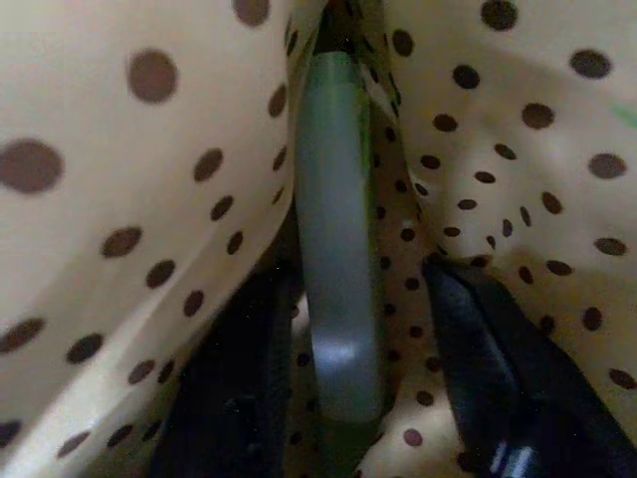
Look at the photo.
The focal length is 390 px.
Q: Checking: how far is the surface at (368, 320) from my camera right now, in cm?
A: 9.2 cm
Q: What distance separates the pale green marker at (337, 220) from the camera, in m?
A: 0.088 m
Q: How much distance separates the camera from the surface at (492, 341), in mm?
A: 69 mm
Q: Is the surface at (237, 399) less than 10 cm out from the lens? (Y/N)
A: Y
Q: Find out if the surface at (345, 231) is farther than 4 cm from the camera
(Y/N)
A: Y
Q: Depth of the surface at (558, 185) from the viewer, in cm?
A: 6.7 cm
